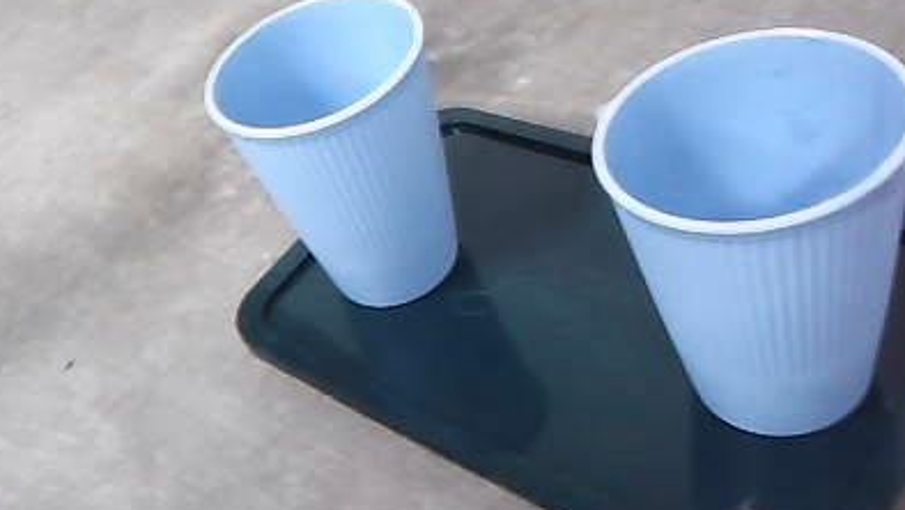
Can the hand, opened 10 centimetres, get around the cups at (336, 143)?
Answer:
yep
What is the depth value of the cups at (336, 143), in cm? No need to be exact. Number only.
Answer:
36
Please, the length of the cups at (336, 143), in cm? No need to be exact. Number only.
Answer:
12
